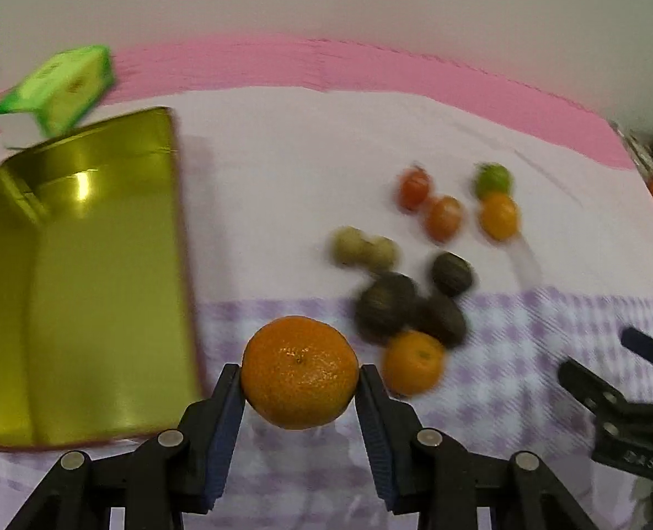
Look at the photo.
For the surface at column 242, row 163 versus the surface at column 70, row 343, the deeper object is the surface at column 242, row 163.
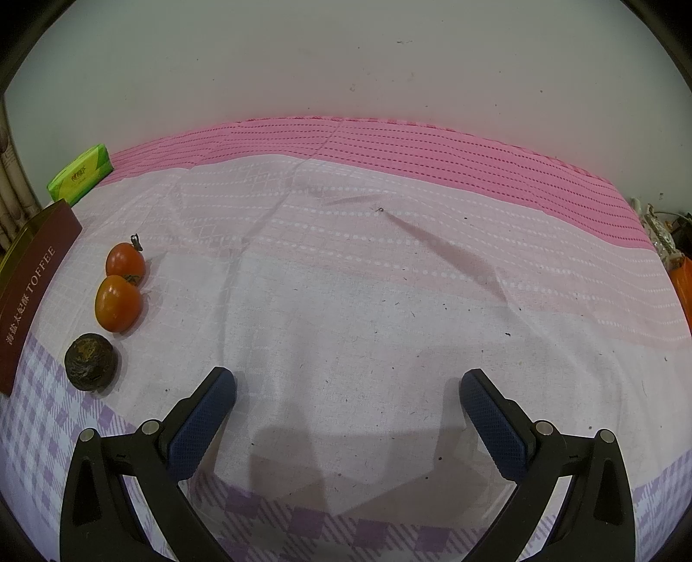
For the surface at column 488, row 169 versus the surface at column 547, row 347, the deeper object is the surface at column 488, row 169.
